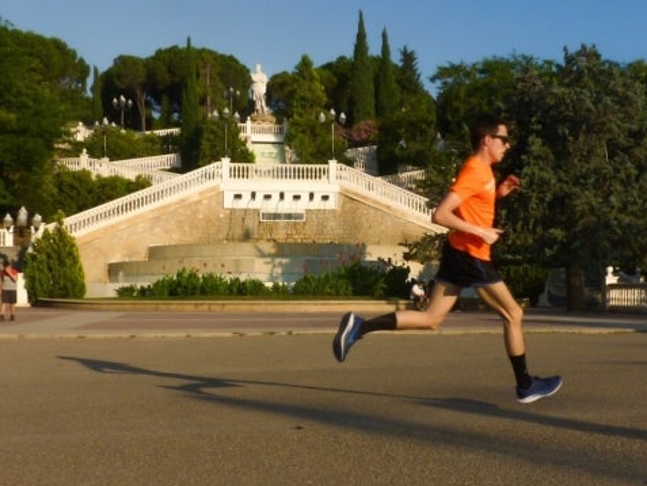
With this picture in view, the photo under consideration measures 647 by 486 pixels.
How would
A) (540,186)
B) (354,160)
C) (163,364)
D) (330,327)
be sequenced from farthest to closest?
(354,160) → (540,186) → (330,327) → (163,364)

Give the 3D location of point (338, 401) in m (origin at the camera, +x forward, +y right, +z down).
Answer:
(7.93, 0.12, 1.25)

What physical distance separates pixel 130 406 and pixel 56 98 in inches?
1765

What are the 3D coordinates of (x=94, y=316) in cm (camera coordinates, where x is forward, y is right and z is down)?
(2560, -577, 187)

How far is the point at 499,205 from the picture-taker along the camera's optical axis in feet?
95.7

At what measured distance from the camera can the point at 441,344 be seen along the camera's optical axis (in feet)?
50.0

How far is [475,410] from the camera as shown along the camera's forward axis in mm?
7197

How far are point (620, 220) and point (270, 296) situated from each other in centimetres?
1115

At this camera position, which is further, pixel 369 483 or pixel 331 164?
pixel 331 164

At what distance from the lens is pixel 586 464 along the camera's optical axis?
5.04 m

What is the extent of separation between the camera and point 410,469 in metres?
5.05

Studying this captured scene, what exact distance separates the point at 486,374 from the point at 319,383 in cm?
187

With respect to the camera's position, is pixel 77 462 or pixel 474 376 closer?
pixel 77 462

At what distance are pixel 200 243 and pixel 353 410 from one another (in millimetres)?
40177

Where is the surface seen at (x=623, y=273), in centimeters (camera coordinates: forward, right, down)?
(3563, 1083, 110)

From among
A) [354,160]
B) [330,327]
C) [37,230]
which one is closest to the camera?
[330,327]

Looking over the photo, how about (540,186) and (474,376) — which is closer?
(474,376)

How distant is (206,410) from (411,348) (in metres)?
7.22

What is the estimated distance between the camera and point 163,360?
1266cm

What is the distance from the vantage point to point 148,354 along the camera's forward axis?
45.0 ft

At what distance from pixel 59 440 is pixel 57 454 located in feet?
1.61

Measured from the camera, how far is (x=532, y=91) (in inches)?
1147

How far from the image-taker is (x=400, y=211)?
2003 inches
